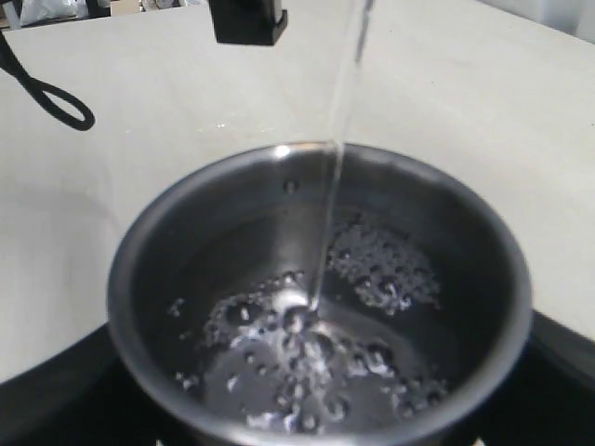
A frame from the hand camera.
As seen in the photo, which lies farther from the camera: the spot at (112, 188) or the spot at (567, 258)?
spot at (112, 188)

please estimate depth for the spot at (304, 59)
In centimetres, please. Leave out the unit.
42.7

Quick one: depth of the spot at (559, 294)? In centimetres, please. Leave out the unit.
20.9

